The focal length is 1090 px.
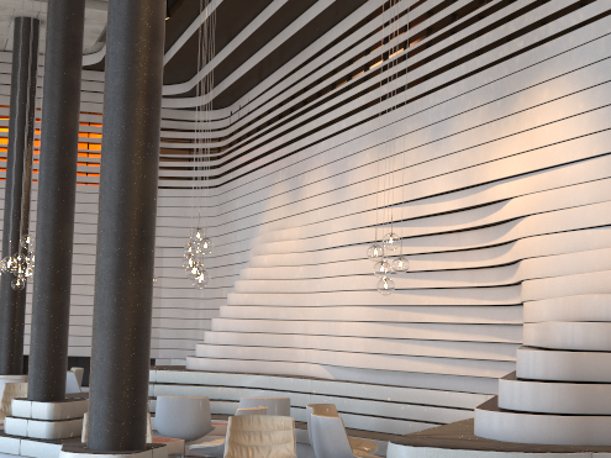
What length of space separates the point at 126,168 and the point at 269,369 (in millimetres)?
7540

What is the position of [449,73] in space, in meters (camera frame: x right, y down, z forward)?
(1.41, -1.51, 10.56)

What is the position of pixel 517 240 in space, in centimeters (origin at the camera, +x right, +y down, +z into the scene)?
(186, 10, 940)

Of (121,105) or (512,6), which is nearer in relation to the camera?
(121,105)

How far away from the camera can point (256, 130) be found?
58.4 ft

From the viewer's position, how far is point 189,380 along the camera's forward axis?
14.4 m

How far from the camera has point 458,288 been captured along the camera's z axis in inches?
444

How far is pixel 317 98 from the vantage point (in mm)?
14753

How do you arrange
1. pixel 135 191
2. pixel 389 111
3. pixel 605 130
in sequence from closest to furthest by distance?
1. pixel 135 191
2. pixel 605 130
3. pixel 389 111

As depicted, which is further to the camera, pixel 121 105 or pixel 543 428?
pixel 121 105

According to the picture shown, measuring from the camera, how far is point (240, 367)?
1449 centimetres

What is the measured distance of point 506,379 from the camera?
6522 millimetres

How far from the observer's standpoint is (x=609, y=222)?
774 cm

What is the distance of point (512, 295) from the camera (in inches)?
392

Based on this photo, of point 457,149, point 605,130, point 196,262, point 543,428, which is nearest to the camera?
point 543,428

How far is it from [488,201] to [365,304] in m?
3.09

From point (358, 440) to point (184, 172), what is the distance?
9621mm

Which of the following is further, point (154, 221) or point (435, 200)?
point (435, 200)

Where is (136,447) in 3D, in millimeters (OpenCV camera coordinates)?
(-1076, 1400, 7032)

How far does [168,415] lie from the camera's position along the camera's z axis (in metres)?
11.7

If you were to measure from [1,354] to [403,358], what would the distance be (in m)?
7.00

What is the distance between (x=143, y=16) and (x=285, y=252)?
25.6 ft

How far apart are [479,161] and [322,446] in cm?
292
